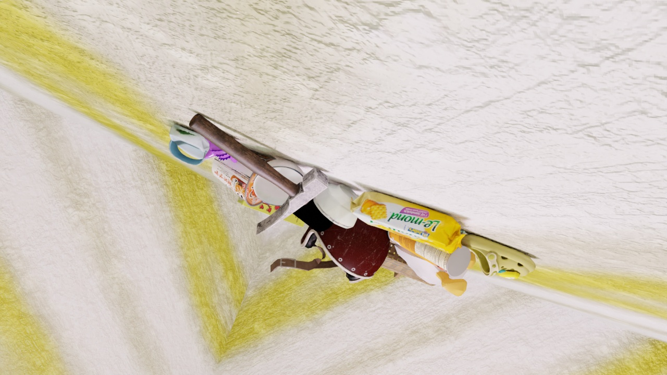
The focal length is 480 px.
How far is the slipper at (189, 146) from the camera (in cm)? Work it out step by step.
Opposite edges: (169, 130), (209, 149)
Physical span parallel to the image plane: about 11.3 cm
Apparent span = sqrt((209 - 169)^2 + (149 - 130)^2) = 44 px
Depth = focal length * physical span / apparent span = 480 * 11.3 / 44 = 123.3 cm
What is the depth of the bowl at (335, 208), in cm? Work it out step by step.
Opposite edges: (321, 192), (354, 225)
Physical span parallel to the image plane: about 10.7 cm
Apparent span = sqrt((354 - 321)^2 + (225 - 192)^2) = 47 px
Depth = focal length * physical span / apparent span = 480 * 10.7 / 47 = 109.3 cm
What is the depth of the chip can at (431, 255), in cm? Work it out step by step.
Opposite edges: (390, 240), (472, 255)
Physical span parallel to the image plane: about 20.3 cm
Apparent span = sqrt((472 - 390)^2 + (255 - 240)^2) = 83 px
Depth = focal length * physical span / apparent span = 480 * 20.3 / 83 = 117.4 cm
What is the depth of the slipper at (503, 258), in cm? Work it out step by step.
Opposite edges: (461, 241), (535, 269)
Physical span parallel to the image plane: about 18.4 cm
Apparent span = sqrt((535 - 461)^2 + (269 - 241)^2) = 79 px
Depth = focal length * physical span / apparent span = 480 * 18.4 / 79 = 111.8 cm
